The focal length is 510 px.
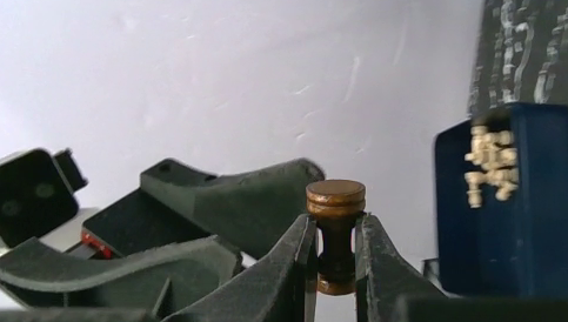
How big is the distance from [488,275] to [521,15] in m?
0.29

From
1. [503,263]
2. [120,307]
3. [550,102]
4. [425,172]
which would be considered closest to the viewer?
[120,307]

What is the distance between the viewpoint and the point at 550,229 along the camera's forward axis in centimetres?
40.0

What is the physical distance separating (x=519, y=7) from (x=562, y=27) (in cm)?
8.6

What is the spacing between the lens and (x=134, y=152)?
2.135 feet

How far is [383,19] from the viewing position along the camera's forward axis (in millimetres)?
631

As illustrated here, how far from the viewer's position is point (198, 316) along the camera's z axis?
3.09 inches

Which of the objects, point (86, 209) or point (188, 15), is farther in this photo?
point (188, 15)

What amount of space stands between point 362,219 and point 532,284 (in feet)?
1.07

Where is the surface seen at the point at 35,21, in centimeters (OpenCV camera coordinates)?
(-26.6, -15.2, 60.2)

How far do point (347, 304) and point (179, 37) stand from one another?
43.3cm

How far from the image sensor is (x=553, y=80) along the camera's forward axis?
44.6 centimetres

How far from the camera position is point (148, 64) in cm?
62.5

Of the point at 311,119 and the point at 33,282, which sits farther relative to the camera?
the point at 311,119

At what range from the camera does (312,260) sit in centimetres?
11.9

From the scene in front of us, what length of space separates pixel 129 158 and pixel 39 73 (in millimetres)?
133

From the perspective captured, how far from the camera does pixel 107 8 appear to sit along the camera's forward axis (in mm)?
604

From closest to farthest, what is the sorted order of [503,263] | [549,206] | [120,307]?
[120,307], [549,206], [503,263]

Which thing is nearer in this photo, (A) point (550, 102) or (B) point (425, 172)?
(A) point (550, 102)

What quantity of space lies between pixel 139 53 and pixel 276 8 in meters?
0.17

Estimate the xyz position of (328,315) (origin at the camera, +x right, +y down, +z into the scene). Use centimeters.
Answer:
(6.7, 22.7, 74.3)

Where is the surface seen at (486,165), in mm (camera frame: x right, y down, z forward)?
(222, 4, 534)

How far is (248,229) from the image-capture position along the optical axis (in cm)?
25.3
